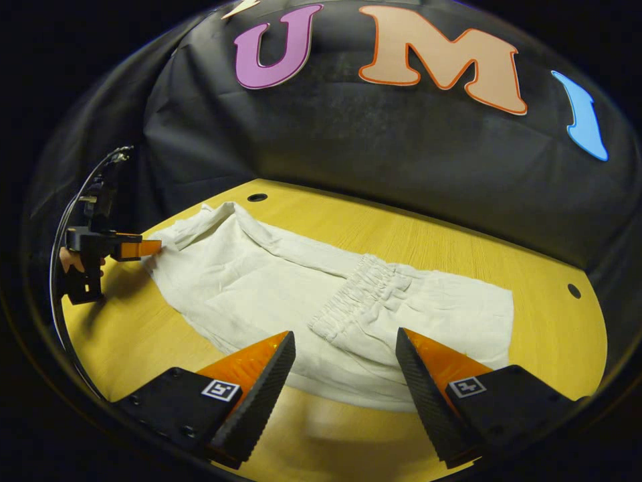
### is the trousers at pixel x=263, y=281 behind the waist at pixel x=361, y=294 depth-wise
Yes

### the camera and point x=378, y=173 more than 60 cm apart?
No

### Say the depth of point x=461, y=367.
7.3 cm

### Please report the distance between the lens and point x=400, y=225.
45.3 cm

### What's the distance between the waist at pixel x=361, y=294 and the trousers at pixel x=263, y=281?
13.4 cm

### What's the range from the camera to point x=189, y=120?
53.7 cm

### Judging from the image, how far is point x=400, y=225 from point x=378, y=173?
14.7 cm

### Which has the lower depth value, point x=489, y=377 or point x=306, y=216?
Point x=489, y=377

